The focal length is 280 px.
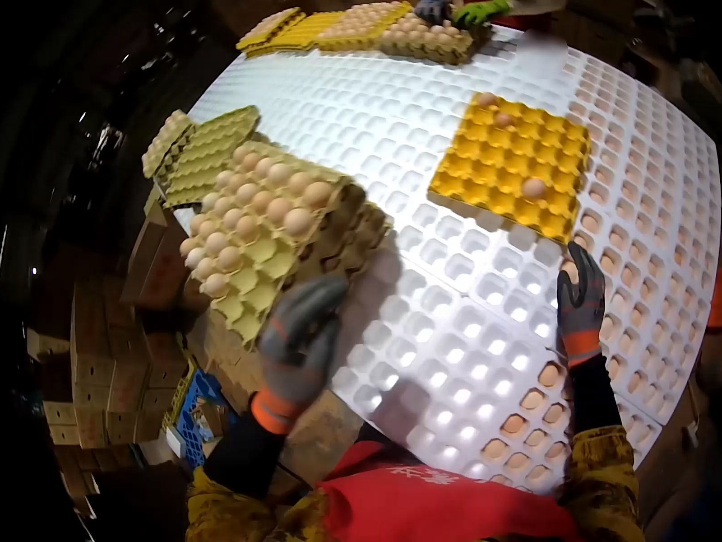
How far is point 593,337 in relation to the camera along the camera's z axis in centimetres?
27.7

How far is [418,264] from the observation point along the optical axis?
512mm

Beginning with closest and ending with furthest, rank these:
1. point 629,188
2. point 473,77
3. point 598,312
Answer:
point 598,312, point 629,188, point 473,77

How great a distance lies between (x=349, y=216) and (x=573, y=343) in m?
0.373

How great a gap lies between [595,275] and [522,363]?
0.760 ft

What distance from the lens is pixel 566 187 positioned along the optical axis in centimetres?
41.1

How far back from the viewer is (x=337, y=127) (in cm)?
69.9

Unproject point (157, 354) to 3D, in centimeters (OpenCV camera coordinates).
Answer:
(-167.4, 64.6, 173.1)

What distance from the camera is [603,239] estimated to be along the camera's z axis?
37.8 cm

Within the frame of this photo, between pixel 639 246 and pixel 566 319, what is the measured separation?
1.004ft

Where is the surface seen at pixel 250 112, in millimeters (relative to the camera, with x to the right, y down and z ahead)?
(-317, -435, 640)

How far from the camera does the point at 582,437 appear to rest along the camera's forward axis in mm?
240

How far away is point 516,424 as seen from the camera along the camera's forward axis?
0.395 meters

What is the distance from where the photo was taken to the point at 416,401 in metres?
0.451

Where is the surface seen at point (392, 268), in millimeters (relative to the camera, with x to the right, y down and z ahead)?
(61, -4, 535)

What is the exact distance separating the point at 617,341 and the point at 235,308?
26.10 inches

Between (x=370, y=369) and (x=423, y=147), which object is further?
(x=423, y=147)

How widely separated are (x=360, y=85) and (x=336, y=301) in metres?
0.771

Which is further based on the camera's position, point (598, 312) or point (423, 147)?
point (423, 147)

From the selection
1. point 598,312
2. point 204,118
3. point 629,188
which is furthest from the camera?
point 204,118

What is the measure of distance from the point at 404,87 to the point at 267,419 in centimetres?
81.5

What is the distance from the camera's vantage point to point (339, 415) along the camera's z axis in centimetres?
149.0
